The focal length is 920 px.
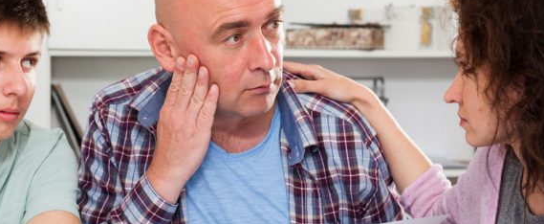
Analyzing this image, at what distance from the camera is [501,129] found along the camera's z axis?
1.15 meters

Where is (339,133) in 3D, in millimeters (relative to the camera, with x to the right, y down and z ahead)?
(116, 37, 1569)

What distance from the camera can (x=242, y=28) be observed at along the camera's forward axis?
1.53 m

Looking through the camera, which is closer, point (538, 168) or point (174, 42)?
point (538, 168)

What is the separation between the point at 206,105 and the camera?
4.84ft

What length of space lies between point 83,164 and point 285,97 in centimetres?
37

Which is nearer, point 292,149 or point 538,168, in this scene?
point 538,168

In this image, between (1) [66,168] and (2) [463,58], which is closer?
(2) [463,58]

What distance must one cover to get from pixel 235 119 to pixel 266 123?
0.21 feet

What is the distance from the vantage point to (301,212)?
5.04 feet

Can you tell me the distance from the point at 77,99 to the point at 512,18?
2571 millimetres

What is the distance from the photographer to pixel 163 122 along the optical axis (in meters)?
1.46

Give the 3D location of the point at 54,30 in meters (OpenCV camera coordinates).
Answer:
(-0.73, -0.27, 3.08)

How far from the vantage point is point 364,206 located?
1.56m

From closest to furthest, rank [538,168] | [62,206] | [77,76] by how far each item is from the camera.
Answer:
[538,168]
[62,206]
[77,76]

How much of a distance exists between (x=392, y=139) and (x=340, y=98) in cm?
12

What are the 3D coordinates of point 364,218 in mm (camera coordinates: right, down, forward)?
(158, 182, 1564)

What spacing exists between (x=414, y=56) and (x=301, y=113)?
182cm

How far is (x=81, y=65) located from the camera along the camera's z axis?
3.45m

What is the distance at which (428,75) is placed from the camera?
142 inches

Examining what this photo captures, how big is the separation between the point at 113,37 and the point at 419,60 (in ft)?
4.00

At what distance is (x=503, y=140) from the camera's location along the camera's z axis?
1.17 meters

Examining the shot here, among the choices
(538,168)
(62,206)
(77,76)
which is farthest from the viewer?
(77,76)
